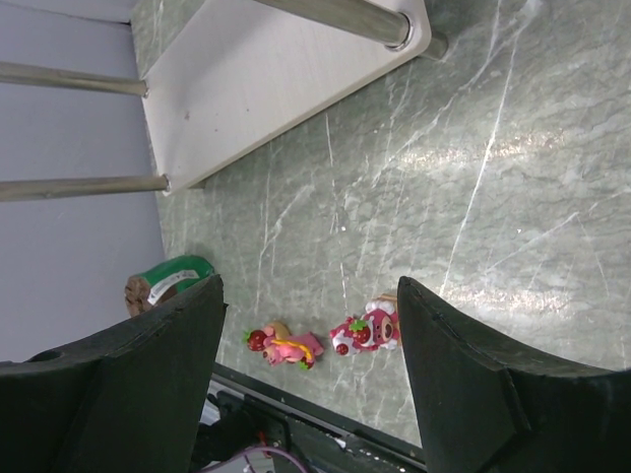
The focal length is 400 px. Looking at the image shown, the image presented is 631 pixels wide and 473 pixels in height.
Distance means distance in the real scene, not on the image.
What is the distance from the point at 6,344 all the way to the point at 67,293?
12.0 cm

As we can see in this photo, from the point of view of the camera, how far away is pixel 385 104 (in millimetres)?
418

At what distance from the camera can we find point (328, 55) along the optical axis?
0.379 m

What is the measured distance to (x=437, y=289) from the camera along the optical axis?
16.07 inches

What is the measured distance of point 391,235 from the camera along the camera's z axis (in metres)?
0.438

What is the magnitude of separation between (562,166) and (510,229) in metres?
0.066

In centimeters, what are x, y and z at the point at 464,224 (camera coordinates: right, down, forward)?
(14.2, -1.1, 37.7)

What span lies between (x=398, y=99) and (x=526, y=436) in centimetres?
39.3

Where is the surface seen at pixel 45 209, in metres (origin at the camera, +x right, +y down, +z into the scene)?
(-0.494, -0.049, 0.733)

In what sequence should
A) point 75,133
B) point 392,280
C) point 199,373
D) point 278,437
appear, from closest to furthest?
point 199,373 < point 392,280 < point 278,437 < point 75,133

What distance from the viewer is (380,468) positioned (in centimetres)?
50.3

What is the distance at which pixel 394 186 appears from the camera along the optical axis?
425mm

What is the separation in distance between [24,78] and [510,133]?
0.599m

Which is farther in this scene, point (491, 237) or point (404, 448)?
point (404, 448)

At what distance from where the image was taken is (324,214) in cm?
50.4

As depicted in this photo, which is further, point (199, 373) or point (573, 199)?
point (573, 199)

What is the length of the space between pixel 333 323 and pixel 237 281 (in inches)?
8.54

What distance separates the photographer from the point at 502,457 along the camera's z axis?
0.064 meters

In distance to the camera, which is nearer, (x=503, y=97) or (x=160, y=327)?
(x=160, y=327)

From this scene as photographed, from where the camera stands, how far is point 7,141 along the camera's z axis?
696mm

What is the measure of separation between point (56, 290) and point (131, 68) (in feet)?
1.559

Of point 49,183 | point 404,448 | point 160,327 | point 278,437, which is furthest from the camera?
point 278,437

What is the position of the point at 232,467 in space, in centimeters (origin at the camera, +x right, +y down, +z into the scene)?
(-16.3, 45.4, 78.1)
